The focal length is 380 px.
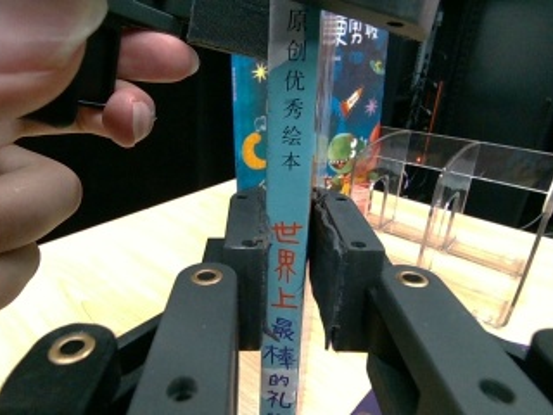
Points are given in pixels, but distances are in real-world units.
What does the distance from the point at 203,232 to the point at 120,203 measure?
2.429 ft

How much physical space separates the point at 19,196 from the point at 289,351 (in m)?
0.08

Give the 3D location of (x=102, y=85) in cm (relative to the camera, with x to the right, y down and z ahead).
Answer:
(-5.9, -4.1, 12.3)

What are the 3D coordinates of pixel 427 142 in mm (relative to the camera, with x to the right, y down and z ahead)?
(179, -77, 456)

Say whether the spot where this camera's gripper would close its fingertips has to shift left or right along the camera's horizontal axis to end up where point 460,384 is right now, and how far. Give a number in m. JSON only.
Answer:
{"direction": "right", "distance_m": 0.020}

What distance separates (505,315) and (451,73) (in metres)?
1.79

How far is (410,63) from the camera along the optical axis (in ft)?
6.12

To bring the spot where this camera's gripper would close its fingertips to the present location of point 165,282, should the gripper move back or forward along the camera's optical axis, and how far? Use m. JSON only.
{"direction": "forward", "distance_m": 0.256}

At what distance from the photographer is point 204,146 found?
1.19 m

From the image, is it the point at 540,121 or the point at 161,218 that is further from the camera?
the point at 540,121

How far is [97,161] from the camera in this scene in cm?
103.7

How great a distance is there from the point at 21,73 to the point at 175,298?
4.2 centimetres

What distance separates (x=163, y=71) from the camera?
0.13 metres

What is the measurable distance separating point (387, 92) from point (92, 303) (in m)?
1.42

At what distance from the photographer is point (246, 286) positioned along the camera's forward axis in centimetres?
7.4

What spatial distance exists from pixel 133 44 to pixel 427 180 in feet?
6.95

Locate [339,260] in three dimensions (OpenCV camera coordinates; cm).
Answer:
(1.2, 1.0, 7.5)

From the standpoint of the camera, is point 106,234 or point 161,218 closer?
point 106,234

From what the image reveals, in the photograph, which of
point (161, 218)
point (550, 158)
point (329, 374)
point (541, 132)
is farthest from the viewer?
point (541, 132)

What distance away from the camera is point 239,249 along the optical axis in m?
0.07

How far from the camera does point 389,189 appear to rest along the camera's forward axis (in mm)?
507

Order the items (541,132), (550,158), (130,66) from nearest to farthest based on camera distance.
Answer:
(130,66) < (550,158) < (541,132)

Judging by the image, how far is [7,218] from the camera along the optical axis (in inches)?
3.65

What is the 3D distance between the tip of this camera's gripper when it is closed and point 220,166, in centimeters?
115.8

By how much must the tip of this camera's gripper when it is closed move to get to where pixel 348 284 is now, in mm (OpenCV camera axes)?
(11, 9, -38)

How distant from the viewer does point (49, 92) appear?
2.35 inches

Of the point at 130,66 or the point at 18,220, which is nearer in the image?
the point at 18,220
